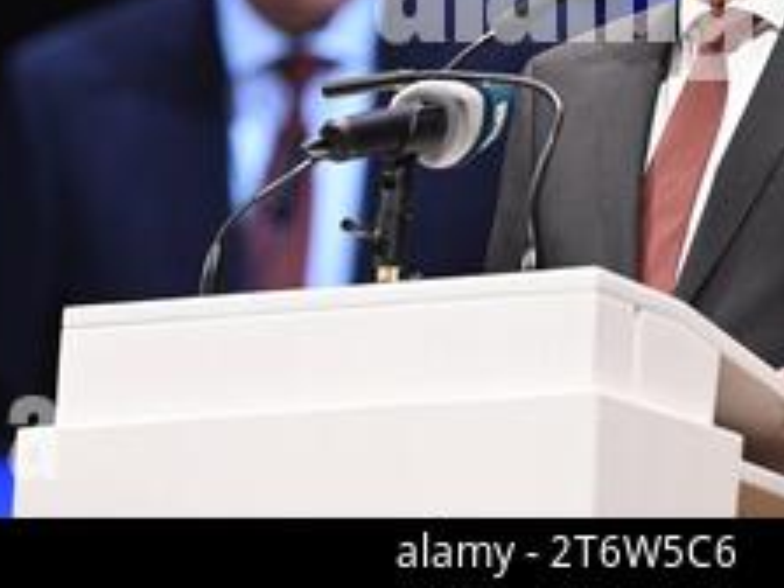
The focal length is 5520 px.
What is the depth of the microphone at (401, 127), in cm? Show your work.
Opposite edges: (324, 123), (496, 138)
Real size across the line of sight ≈ 16.5 cm
Size in the image = √((496 - 324)² + (138 - 123)²) = 173 px
Depth = focal length × real size / size in the image = 5520 × 16.5 / 173 = 526.5 cm
